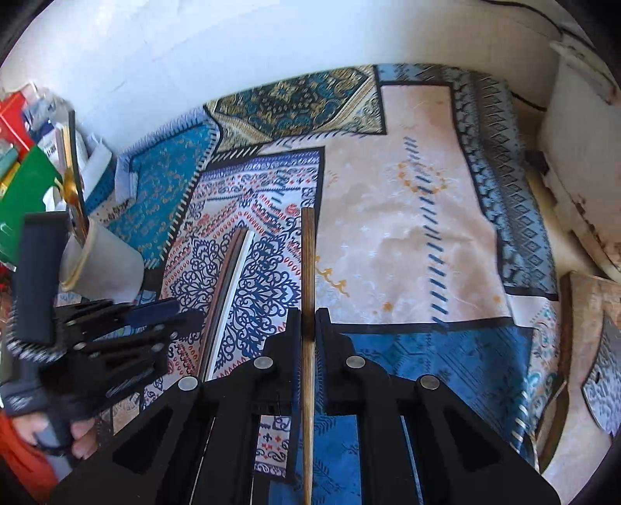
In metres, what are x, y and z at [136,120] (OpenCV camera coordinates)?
(-0.310, -0.252, 0.308)

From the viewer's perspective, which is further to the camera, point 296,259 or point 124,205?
point 124,205

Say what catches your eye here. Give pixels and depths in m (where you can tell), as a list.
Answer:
- brown chopstick [309,264]
- white cup [105,264]: 0.190 m
- gold spoon [72,187]

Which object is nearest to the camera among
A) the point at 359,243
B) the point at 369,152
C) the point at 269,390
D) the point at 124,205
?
the point at 269,390

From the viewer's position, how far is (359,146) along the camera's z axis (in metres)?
0.243

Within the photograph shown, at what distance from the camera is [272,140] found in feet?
0.947

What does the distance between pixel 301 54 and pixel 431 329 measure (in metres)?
0.322

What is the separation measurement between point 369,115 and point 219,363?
1.056ft

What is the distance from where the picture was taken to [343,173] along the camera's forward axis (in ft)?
0.761

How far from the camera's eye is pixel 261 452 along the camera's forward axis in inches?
5.55

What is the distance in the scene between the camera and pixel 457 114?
202 millimetres

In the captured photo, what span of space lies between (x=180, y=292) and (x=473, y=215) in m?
0.294

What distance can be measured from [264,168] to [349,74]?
0.160 metres

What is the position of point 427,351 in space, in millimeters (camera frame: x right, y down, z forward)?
(90, 69, 147)

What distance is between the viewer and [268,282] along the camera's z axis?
201 mm

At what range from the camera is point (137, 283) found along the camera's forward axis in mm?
235

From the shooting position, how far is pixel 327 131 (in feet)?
0.868

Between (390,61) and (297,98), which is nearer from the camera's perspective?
(390,61)
